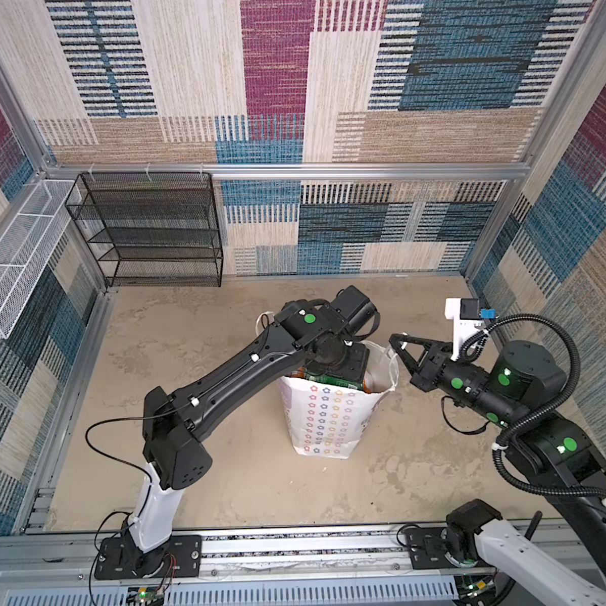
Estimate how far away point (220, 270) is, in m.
1.15
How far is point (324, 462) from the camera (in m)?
0.86
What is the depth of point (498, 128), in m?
0.93
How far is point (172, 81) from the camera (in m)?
0.82
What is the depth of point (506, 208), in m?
1.08
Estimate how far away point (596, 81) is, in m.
0.79
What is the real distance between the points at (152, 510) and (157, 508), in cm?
0.9
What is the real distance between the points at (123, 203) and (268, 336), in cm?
74.1
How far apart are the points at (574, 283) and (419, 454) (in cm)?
51.2
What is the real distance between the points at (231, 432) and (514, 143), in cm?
100.1
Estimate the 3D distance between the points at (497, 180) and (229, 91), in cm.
74.5
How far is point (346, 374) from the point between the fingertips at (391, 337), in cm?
10.1
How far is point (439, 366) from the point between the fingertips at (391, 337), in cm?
11.1
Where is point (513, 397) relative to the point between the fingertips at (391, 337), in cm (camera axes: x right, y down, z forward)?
10.3, 6.5, -16.0
